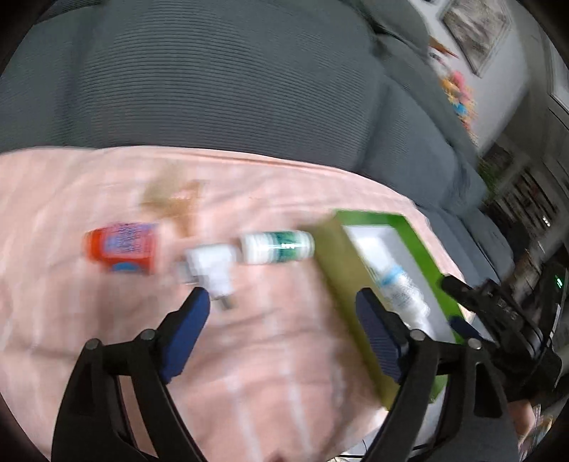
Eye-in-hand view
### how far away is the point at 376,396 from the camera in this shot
approx. 20.8cm

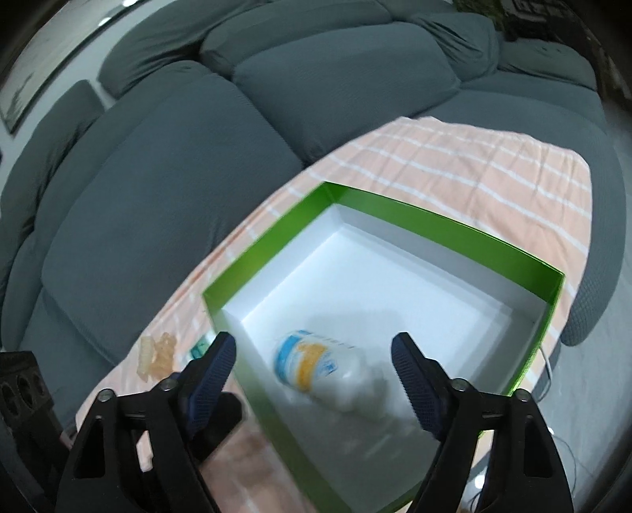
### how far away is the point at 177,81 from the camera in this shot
approx. 41.8cm

